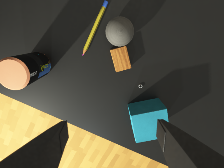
Work out whether the ball at pixel (119, 31) or the block at pixel (120, 58) is the more distant one.
The block.

How much distance separates the camera from the box at pixel (146, 118)?
0.39 meters.

Given the can at pixel (23, 69) and the nut at pixel (140, 87), return the one farther from the camera.
The nut.

Is it the spot at pixel (151, 84) or the spot at pixel (213, 167) that's closer to the camera?
The spot at pixel (213, 167).

Where along the depth axis is the pencil at pixel (95, 26), counting from the camera?
0.38 meters.

Give me the depth of the spot at pixel (151, 10).
0.39 meters.

depth check: the spot at pixel (203, 44) vs the spot at pixel (40, 118), which is farther
The spot at pixel (40, 118).

